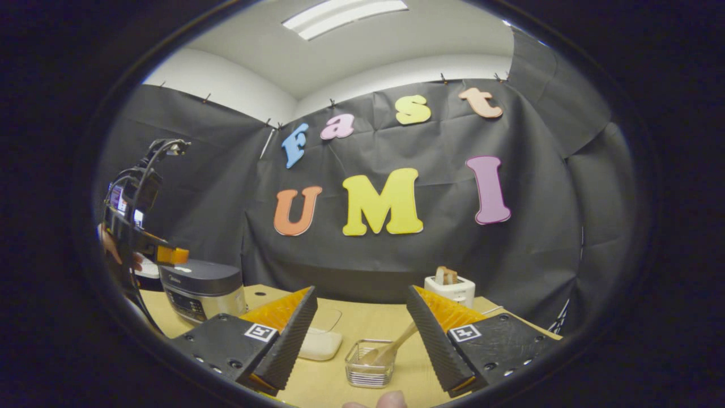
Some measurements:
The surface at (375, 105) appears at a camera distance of 936 mm.
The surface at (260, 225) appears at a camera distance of 1002 mm.
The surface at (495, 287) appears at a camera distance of 544 mm.
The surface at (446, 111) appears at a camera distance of 726 mm.
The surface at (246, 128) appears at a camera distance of 1140 mm.
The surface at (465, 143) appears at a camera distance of 652 mm.
